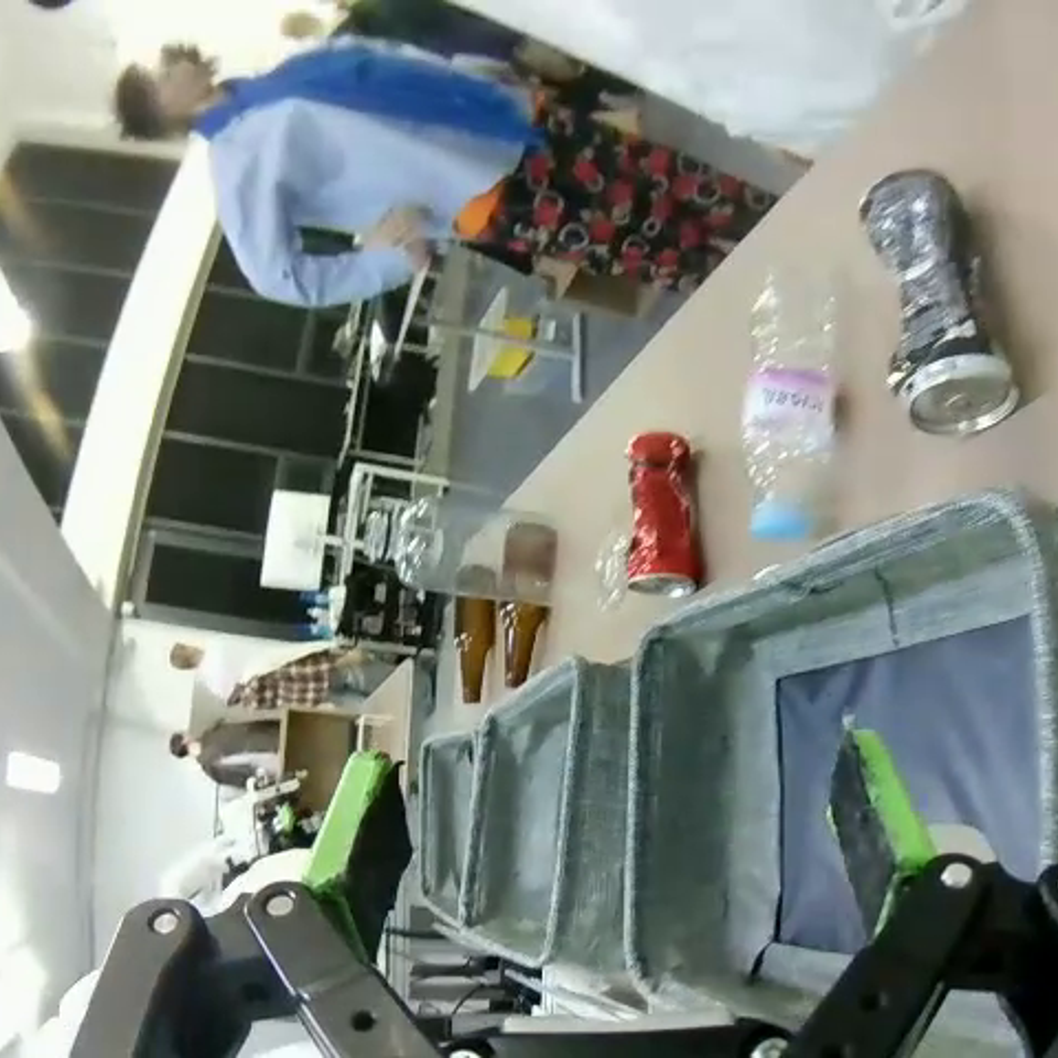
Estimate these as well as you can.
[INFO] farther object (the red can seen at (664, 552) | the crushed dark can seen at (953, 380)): red can
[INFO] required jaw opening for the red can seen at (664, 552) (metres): 0.047
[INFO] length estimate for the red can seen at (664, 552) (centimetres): 12.2
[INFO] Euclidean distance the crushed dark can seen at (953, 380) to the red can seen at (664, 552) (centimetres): 29.0
